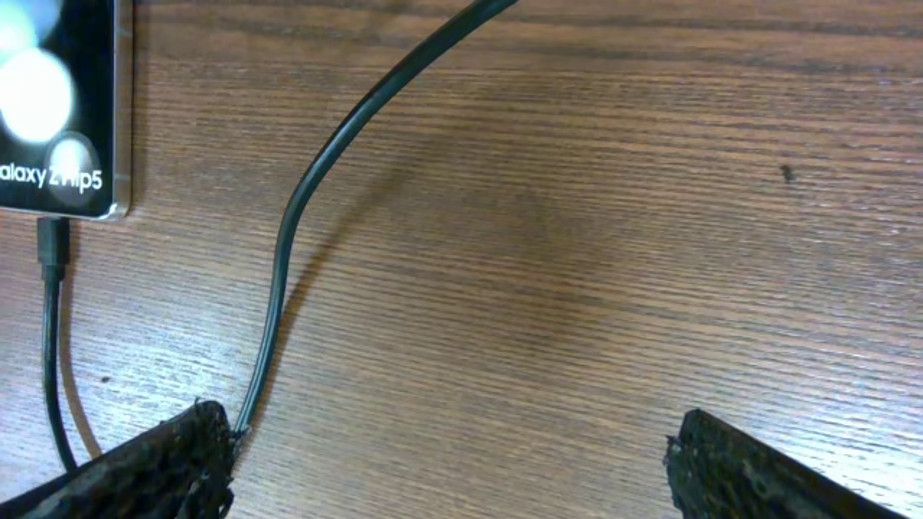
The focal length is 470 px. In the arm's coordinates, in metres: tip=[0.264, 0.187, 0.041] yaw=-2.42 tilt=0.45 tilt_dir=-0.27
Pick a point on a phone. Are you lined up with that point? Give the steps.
Phone: pixel (65, 36)
Where the gripper would land: (500, 361)
Error right in the image ~ -0.166 m
Error up in the image ~ 0.113 m
Image right, in the arm's axes = (cos(yaw), sin(yaw)) = (cos(-2.42), sin(-2.42)) = (-0.751, -0.661)
Image up, in the arm's axes = (-sin(yaw), cos(yaw)) = (0.661, -0.751)
Move = error right * image right + error up * image up = -0.166 * (-0.751, -0.661) + 0.113 * (0.661, -0.751) = (0.199, 0.025) m
Goal = tip + move = (0.264, 0.187) + (0.199, 0.025) = (0.463, 0.212) m
Distance to move = sqrt(0.199**2 + 0.025**2) = 0.201 m
Lined up (within 0.02 m)? 0.201 >= 0.02, so no
